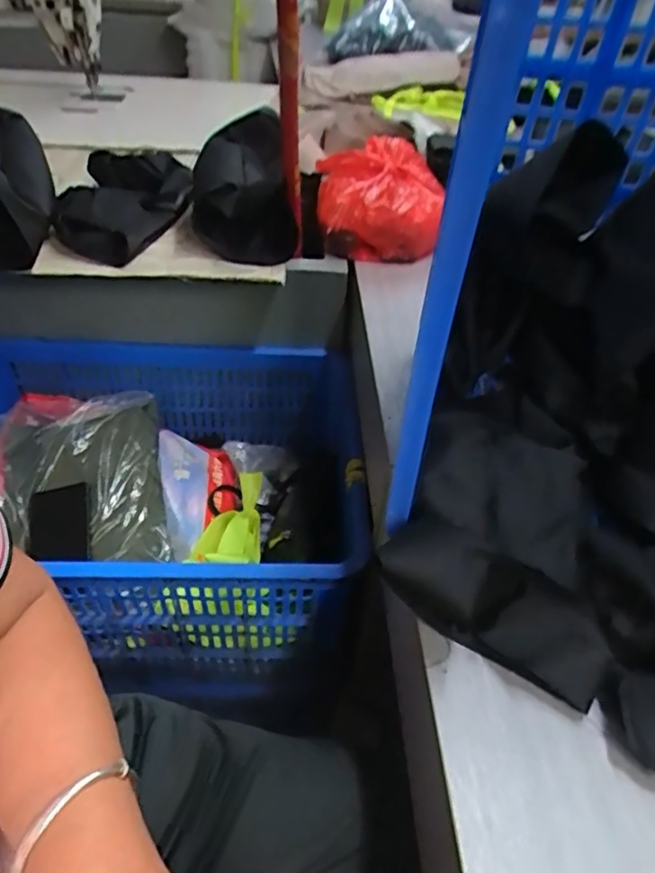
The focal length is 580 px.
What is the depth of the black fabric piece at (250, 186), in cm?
82.4
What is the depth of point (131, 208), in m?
0.81
